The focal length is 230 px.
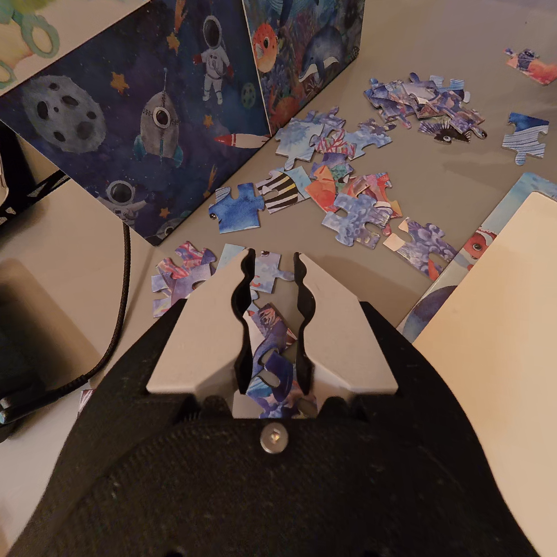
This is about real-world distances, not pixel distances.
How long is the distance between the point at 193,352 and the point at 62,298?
180 mm

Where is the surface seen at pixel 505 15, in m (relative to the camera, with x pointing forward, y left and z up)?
(0.271, -0.263, 0.305)

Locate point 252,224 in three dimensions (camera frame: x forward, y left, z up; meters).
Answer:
(0.197, 0.022, 0.046)

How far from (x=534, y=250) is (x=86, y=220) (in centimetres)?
36.7

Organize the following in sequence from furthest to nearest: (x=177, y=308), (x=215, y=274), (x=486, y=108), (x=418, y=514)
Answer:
(x=486, y=108)
(x=215, y=274)
(x=177, y=308)
(x=418, y=514)

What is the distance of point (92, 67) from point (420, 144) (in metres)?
0.247

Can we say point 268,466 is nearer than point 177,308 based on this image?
Yes

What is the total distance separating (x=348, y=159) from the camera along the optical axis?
0.218 metres

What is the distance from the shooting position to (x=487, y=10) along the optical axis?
27.5 cm

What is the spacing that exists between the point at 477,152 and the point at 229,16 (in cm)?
22.6

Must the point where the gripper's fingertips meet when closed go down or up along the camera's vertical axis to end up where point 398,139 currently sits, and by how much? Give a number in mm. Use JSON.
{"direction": "up", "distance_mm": 118}

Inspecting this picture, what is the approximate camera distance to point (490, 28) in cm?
26.5

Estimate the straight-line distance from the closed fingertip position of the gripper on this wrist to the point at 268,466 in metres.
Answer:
0.118

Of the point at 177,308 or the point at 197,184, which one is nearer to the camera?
the point at 177,308

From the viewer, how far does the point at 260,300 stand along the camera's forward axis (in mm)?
177

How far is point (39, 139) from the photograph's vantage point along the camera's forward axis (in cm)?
11.2

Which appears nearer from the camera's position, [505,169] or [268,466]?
[268,466]

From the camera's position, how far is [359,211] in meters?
0.195

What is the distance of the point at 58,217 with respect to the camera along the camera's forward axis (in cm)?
20.7

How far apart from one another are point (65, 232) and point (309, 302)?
228 millimetres

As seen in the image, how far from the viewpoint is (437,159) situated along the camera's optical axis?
21.1 centimetres

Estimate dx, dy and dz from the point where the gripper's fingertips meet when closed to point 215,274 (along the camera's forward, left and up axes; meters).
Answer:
(-0.042, 0.030, -0.013)

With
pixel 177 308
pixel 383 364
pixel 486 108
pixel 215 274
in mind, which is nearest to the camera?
pixel 383 364

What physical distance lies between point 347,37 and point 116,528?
1.158ft

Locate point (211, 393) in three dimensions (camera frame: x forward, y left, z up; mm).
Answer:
(64, 18, -32)

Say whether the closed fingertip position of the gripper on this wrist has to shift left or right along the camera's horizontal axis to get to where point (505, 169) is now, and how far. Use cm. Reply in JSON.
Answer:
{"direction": "right", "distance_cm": 19.9}

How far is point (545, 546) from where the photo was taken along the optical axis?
0.409 ft
